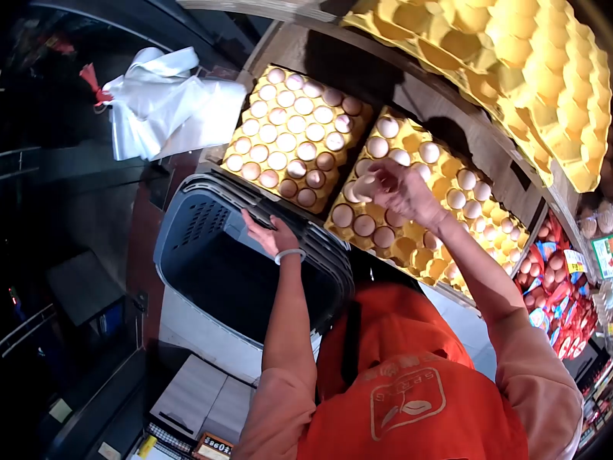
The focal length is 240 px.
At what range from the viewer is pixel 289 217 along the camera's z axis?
0.627 meters

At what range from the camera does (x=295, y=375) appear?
0.274 meters

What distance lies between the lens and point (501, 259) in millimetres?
531

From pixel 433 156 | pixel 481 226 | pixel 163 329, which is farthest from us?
pixel 163 329

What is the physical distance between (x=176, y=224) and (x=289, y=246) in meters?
0.325

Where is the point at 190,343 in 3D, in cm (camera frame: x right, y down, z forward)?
(-102.0, 99.7, 170.7)

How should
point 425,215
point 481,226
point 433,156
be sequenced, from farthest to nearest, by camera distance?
1. point 481,226
2. point 433,156
3. point 425,215

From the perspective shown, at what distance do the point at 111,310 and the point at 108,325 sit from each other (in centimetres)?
24.9

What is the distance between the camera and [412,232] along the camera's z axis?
45.8cm

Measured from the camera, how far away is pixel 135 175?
1316 millimetres

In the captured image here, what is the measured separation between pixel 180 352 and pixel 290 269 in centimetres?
226.2

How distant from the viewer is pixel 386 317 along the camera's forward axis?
46.9cm

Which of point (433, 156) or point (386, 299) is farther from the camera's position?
point (386, 299)

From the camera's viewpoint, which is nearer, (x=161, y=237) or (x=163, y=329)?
(x=161, y=237)

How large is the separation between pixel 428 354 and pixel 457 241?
0.156 m

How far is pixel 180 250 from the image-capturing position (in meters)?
0.680

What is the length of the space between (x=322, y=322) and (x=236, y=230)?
1.810 ft

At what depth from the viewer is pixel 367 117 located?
19.31 inches

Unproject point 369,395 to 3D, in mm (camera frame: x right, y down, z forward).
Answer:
(73, 192, 216)

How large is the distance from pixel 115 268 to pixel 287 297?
216.4 centimetres

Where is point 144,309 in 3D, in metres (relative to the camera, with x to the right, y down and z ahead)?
(-1.489, 0.731, 1.694)

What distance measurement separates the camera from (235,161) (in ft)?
1.810

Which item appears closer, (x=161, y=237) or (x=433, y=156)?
(x=433, y=156)
